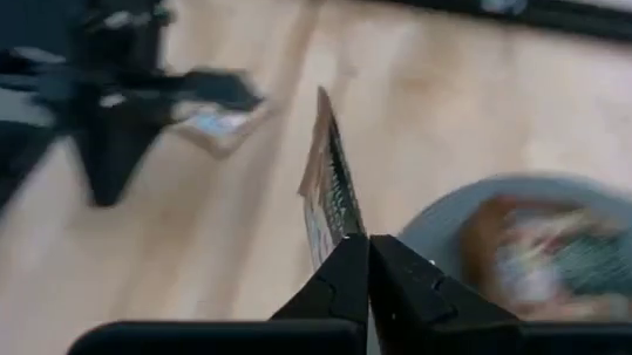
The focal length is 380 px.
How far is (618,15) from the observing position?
1.589ft

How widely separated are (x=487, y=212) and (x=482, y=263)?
35 millimetres

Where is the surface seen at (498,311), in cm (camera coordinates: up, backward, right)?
(-2.2, -6.2, 3.0)

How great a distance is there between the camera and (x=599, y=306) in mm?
199

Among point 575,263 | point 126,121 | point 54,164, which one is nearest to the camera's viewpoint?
point 575,263

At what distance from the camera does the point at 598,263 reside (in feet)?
0.677

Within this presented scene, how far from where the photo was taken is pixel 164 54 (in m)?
0.406

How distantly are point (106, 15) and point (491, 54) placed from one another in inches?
15.83

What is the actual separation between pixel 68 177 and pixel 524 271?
33.8 centimetres

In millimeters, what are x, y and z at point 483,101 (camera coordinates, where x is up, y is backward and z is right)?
(80, -396, 176)

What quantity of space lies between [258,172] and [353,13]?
0.266m

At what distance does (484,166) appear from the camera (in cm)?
34.5

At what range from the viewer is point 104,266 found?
27.1 centimetres

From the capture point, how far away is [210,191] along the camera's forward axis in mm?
312

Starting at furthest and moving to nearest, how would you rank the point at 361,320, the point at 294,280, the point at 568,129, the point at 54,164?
the point at 568,129
the point at 54,164
the point at 294,280
the point at 361,320

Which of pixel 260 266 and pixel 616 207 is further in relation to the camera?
pixel 616 207

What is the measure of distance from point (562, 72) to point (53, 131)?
0.529 meters

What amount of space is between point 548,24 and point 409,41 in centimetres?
19.0

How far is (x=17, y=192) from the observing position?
0.300 meters

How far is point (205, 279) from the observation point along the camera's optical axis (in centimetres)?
27.0

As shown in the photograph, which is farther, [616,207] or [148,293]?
[616,207]

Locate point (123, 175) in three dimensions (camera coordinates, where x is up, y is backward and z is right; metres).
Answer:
(0.001, -0.256, -0.126)
